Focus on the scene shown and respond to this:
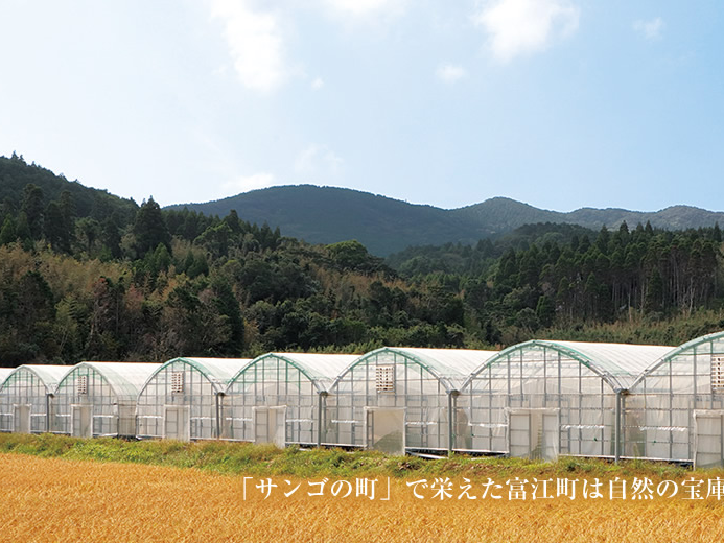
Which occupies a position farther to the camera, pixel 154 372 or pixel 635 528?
pixel 154 372

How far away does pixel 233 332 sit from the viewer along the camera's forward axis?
236ft

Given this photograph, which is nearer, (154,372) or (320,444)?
(320,444)

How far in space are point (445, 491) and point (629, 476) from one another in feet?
15.3

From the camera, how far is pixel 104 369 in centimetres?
3895

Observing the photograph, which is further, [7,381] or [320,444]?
[7,381]

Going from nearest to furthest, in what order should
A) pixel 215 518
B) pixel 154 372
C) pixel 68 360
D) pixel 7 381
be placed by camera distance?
pixel 215 518 → pixel 154 372 → pixel 7 381 → pixel 68 360

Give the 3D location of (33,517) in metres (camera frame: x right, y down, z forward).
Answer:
(-6.58, 4.93, 17.94)

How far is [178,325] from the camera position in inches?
2711

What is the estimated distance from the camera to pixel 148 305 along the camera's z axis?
230 ft

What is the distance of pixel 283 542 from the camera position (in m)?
14.6

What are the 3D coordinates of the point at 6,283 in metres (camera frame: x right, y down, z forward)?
(-26.54, 0.90, 66.82)

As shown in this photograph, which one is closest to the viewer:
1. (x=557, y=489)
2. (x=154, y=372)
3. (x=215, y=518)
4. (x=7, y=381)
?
(x=215, y=518)

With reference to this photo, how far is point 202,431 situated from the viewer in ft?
113

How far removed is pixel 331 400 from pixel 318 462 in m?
4.06

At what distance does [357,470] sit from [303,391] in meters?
6.79

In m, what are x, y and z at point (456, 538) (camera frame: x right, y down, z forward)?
(1.52, 4.31, 14.59)

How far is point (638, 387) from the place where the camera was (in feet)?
79.8

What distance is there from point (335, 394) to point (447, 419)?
4.52 meters

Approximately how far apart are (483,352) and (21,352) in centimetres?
3741

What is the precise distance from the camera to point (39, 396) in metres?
41.4

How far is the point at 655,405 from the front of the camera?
23.9 meters

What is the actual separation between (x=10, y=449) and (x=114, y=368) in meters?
5.39
